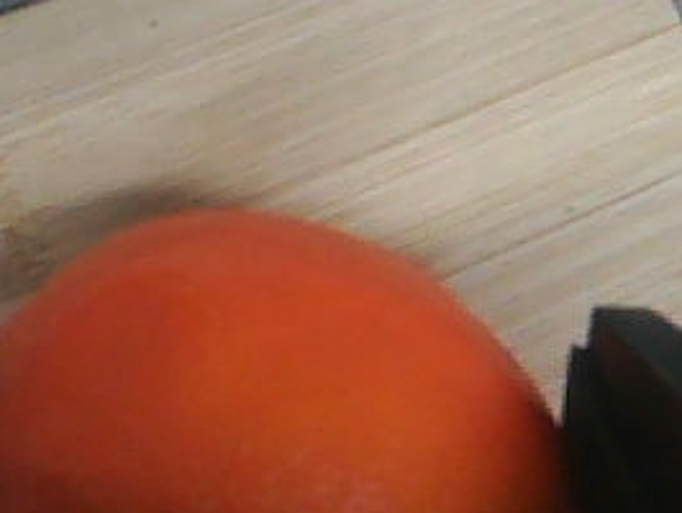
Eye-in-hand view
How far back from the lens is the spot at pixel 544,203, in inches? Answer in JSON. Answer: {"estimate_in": 6.8}
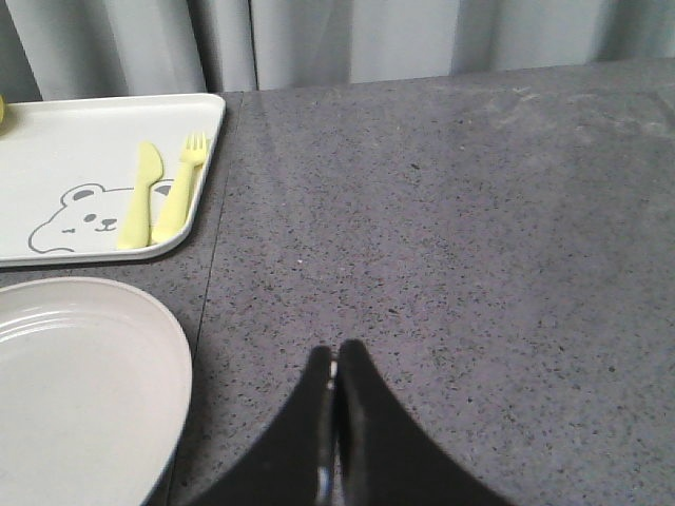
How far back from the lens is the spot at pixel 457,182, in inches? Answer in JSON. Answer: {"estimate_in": 17.7}
